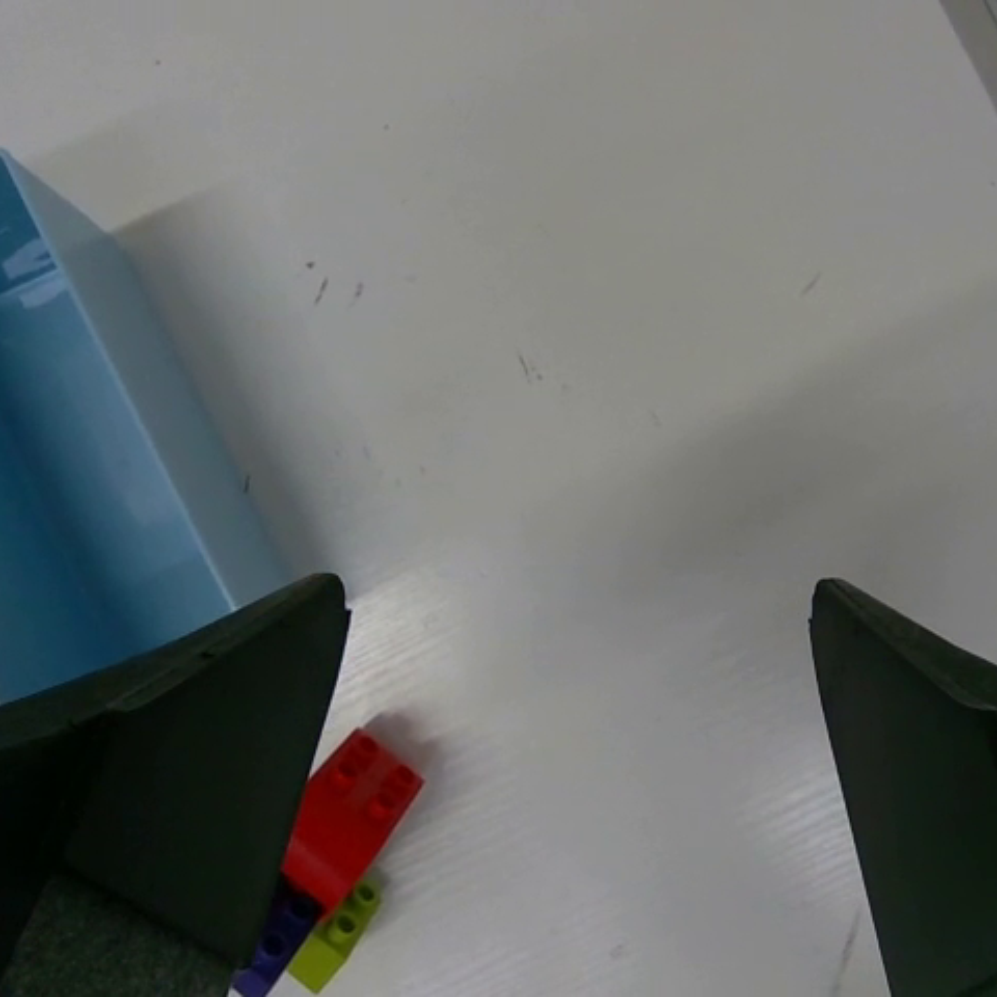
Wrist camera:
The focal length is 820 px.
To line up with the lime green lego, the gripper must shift left.
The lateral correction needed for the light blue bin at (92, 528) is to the left.
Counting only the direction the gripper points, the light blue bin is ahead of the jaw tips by 10.1 centimeters.
